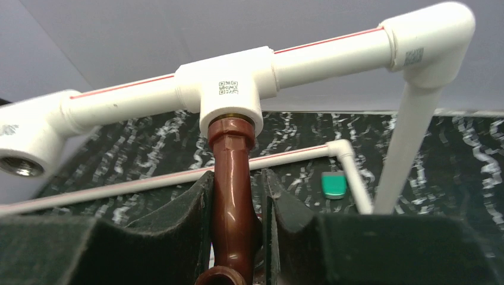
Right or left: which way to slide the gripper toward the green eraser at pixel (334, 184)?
right

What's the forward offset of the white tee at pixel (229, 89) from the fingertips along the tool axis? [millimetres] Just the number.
38

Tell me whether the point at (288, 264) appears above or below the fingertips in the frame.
below

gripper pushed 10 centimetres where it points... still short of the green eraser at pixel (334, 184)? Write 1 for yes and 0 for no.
1

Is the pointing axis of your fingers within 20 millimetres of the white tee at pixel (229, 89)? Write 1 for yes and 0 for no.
0

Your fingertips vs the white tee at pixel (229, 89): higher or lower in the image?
lower

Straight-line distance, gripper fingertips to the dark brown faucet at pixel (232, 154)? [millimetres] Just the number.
20

